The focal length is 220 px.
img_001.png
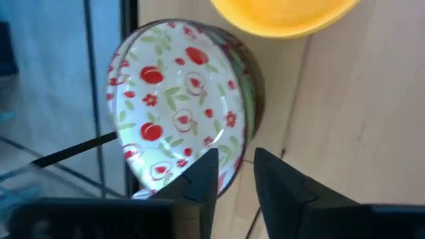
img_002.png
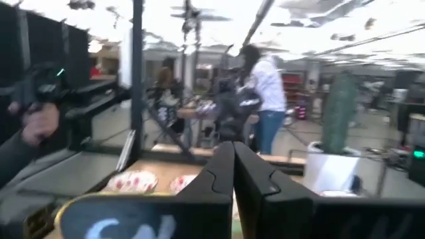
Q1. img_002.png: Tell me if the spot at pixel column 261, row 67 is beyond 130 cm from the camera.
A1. yes

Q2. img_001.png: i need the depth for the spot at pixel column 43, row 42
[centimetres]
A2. 165.9 cm

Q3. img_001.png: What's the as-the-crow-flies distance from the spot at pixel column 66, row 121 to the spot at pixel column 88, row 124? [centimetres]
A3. 28.6 cm

